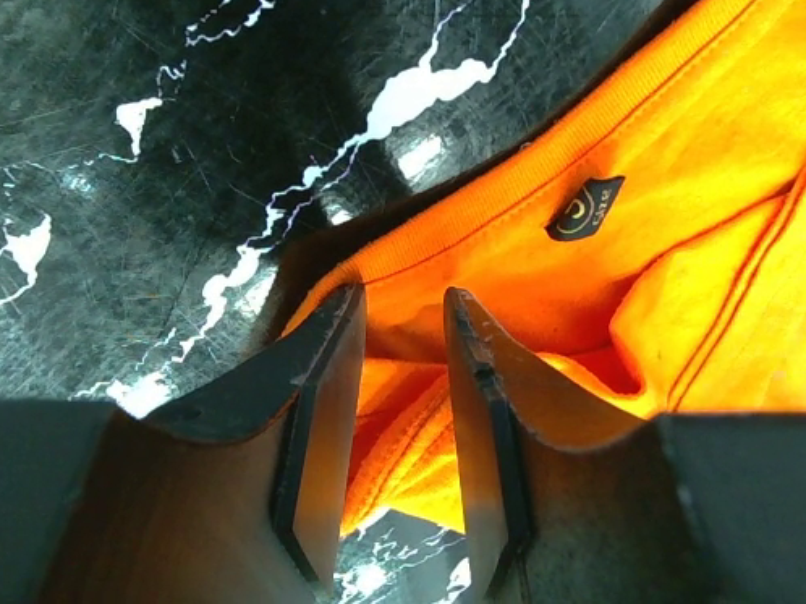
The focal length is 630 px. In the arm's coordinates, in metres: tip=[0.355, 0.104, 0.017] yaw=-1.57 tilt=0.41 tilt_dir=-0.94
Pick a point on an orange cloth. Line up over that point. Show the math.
Orange cloth: at (748, 279)
Where the gripper would land: (396, 297)
Error right in the image ≈ 0.113 m
Error up in the image ≈ -0.022 m (measured in the arm's xy plane; from this camera angle, the point appears above the landing spot)
Image right, in the arm's axes = (cos(yaw), sin(yaw)) = (cos(-1.57), sin(-1.57)) = (0.001, -1.000)
Image up, in the arm's axes = (-sin(yaw), cos(yaw)) = (1.000, 0.001)
Move = error right × image right + error up × image up = 0.113 × (0.001, -1.000) + (-0.022) × (1.000, 0.001) = (-0.022, -0.113) m
New position = tip + move = (0.355, 0.104) + (-0.022, -0.113) = (0.333, -0.009) m
Distance to move = √((-0.022)² + (-0.113)²) = 0.115 m
Lined up before moving (within 0.02 m)? 0.115 ≥ 0.02, so no
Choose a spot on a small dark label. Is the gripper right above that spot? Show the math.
Small dark label: at (578, 222)
Where the gripper would land: (396, 297)
Error right in the image ≈ 0.045 m
Error up in the image ≈ 0.015 m
Image right, in the arm's axes = (cos(yaw), sin(yaw)) = (cos(-1.57), sin(-1.57)) = (0.001, -1.000)
Image up, in the arm's axes = (-sin(yaw), cos(yaw)) = (1.000, 0.001)
Move = error right × image right + error up × image up = 0.045 × (0.001, -1.000) + 0.015 × (1.000, 0.001) = (0.015, -0.045) m
New position = tip + move = (0.355, 0.104) + (0.015, -0.045) = (0.370, 0.059) m
Distance to move = √(0.015² + (-0.045)²) = 0.047 m
Lined up (within 0.02 m)? 0.047 ≥ 0.02, so no
